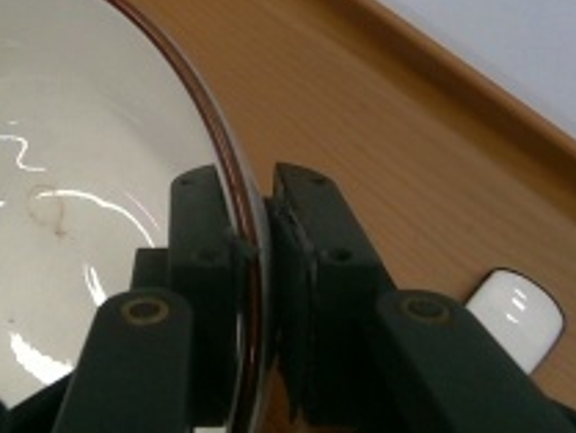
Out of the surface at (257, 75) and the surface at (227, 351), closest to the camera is the surface at (227, 351).
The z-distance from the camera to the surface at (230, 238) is 0.083 meters.
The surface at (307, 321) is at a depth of 0.078 meters.
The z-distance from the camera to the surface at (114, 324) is 0.067 meters.
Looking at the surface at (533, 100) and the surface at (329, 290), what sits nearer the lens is the surface at (329, 290).
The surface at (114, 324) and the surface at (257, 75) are 0.102 meters apart.
